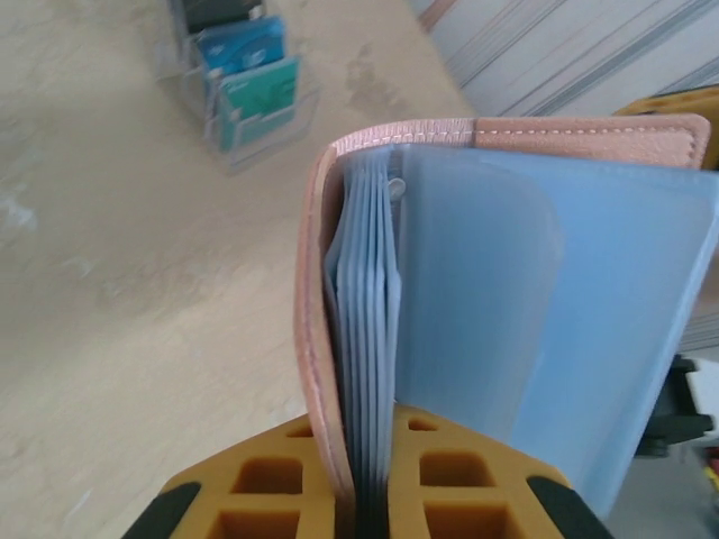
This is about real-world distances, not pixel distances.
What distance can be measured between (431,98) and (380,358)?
58.2cm

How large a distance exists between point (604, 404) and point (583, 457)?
1.7 cm

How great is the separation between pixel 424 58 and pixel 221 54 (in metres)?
0.372

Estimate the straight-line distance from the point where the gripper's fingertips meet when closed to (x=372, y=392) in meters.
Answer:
0.034

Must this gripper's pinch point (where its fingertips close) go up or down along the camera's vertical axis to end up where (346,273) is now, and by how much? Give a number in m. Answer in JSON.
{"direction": "up", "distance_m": 0.033}

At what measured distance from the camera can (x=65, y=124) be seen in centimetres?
29.1

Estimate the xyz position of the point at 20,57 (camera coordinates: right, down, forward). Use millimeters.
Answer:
(-222, -139, 289)

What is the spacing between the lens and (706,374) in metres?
0.364

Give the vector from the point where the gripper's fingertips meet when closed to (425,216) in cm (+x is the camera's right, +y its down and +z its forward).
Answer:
(1.7, -4.7, 1.9)

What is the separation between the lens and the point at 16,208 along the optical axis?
0.258 meters

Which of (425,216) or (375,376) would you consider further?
(425,216)

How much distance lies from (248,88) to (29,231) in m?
0.180

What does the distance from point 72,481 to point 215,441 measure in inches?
3.05

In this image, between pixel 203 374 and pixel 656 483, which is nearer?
pixel 203 374

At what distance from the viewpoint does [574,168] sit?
0.342ft

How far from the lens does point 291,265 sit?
36.0 centimetres

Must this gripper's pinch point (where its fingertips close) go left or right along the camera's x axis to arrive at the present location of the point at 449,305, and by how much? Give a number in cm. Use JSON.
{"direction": "right", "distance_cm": 2.6}

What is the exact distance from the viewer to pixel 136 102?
0.327 meters

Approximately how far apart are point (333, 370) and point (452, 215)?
0.063 m

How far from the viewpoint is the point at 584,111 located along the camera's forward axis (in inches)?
24.14

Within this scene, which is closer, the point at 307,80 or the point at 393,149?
the point at 393,149

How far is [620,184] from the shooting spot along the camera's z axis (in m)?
0.105

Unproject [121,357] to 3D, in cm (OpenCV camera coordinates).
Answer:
(-14.2, 5.5, 26.4)

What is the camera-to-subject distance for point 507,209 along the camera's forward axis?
0.356 feet

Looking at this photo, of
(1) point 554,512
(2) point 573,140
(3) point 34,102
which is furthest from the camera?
(3) point 34,102

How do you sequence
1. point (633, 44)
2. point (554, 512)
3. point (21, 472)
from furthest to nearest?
point (633, 44) > point (21, 472) > point (554, 512)

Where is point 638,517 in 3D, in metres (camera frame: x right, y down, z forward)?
(0.352, 0.311, 0.538)
